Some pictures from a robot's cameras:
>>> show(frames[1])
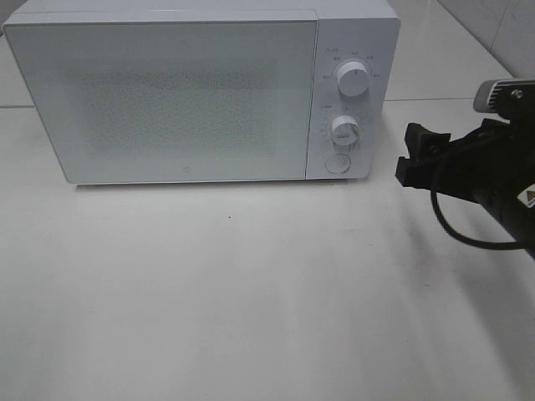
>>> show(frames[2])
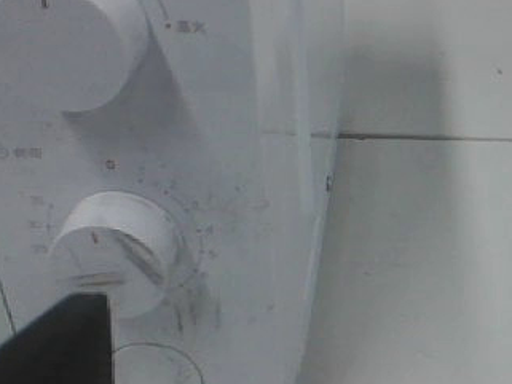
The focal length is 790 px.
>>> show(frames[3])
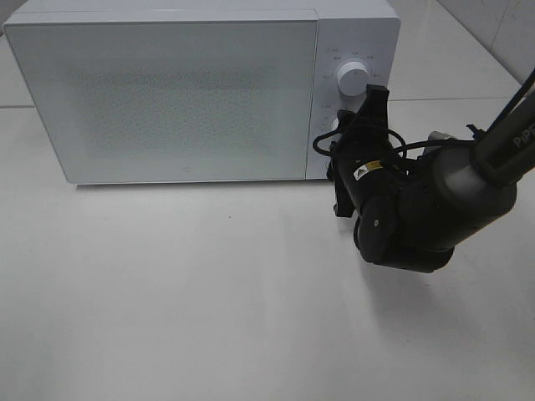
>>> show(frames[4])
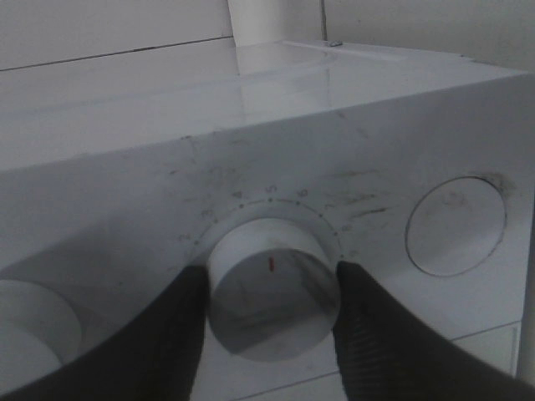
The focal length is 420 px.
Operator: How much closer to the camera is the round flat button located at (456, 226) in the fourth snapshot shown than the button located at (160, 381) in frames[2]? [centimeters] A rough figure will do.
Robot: 15
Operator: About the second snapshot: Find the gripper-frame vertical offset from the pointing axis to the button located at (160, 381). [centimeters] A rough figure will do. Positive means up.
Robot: -11
